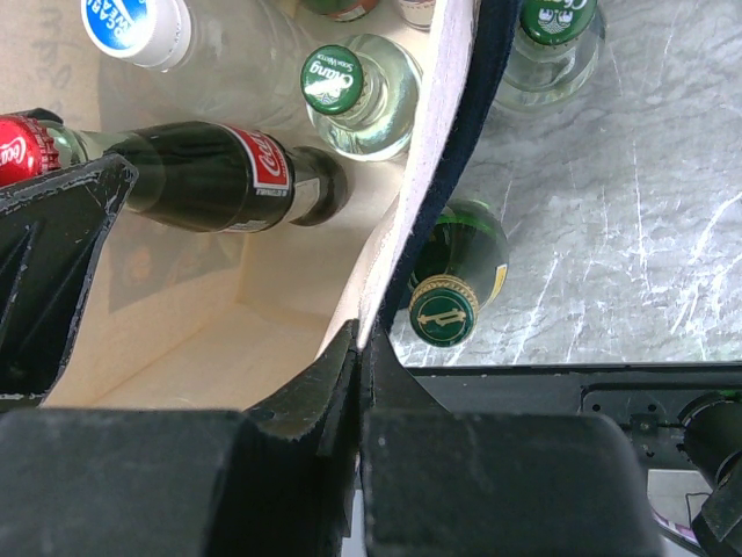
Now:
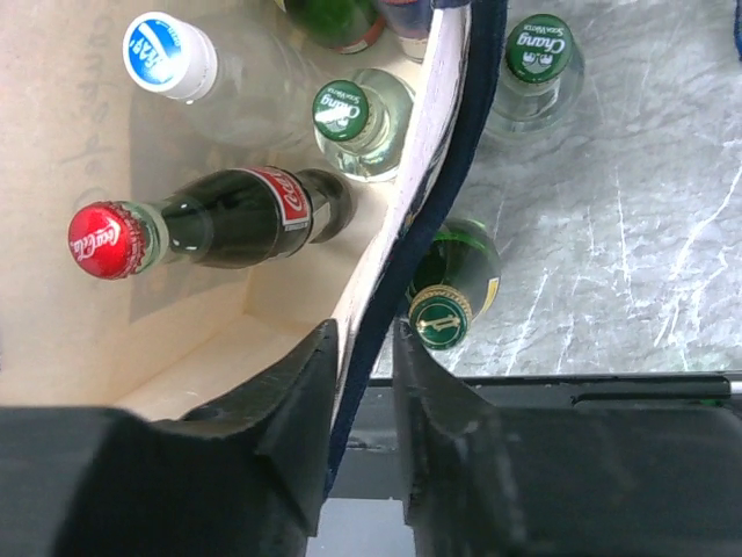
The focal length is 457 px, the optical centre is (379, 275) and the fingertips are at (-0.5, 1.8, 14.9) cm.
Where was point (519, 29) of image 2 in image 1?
out of view
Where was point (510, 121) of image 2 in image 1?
[522, 91]
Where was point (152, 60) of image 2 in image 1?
[114, 21]
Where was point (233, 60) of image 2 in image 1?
[211, 24]
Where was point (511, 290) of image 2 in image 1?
[520, 276]
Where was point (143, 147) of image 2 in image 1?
[116, 120]
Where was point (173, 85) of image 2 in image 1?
[139, 49]
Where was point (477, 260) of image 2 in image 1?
[484, 245]
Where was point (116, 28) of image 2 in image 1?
out of view
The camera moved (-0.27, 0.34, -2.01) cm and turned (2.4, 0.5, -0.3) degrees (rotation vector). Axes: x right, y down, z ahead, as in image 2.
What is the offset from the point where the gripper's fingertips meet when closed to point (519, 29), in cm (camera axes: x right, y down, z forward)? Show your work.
In image 1: out of view, so can't triangulate
Depth ≈ 18.8 cm
Right of the camera = (x − centre x) × depth ÷ focal length = (519 − 379) × 18.8 ÷ 457 = 5.8 cm
Down from the camera = (y − centre y) × depth ÷ focal length = (29 − 275) × 18.8 ÷ 457 = -10.1 cm
From the fingertips = (right, down, depth) − fingertips = (5.8, -10.1, 18.8) − (-0.5, 1.8, 14.9) = (6.3, -11.9, 3.9) cm
Between the fingers? no
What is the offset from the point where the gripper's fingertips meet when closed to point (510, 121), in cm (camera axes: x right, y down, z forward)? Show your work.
In image 1: (522, 91)
Lens distortion: small
Corrected for the turn = (522, 91) rotated by (-2.4, -0.5, 0.3) degrees = (516, 114)
Disparity in y = 114 − 121 = -7 px, too small to triangulate
Depth ≈ 23.4 cm
Right of the camera = (x − centre x) × depth ÷ focal length = (510 − 379) × 23.4 ÷ 457 = 6.7 cm
Down from the camera = (y − centre y) × depth ÷ focal length = (121 − 275) × 23.4 ÷ 457 = -7.9 cm
From the fingertips = (right, down, depth) − fingertips = (6.7, -7.9, 23.4) − (-0.5, 1.8, 14.9) = (7.2, -9.7, 8.5) cm
Between the fingers? no
